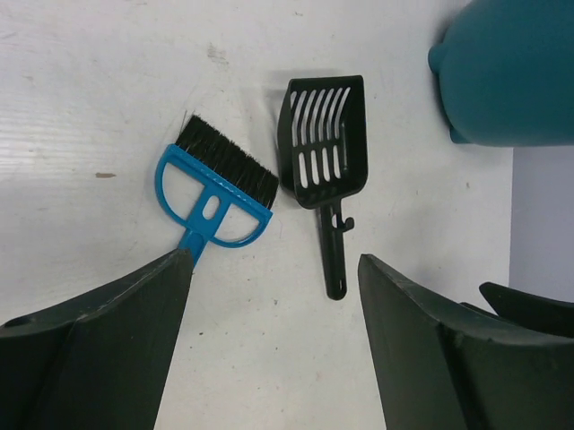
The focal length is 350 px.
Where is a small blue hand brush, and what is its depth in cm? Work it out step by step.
Location: (231, 176)
Edges: (160, 160), (257, 237)
Span in pixels = √((257 - 160)² + (237 - 160)²) = 124 px
Actual span ≈ 10.5 cm
Depth = focal length · actual span / span in pixels = 350 · 10.5 / 124 = 29.6 cm
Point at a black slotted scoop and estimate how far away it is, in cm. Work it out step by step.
Location: (321, 132)
Edges: (320, 78), (328, 294)
Span in pixels = √((328 - 320)² + (294 - 78)²) = 216 px
Actual span ≈ 21.4 cm
Depth = focal length · actual span / span in pixels = 350 · 21.4 / 216 = 34.7 cm
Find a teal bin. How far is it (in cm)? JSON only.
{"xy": [503, 60], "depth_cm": 39.1}
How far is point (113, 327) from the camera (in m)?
0.09
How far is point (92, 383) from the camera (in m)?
0.08
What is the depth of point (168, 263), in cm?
12.3
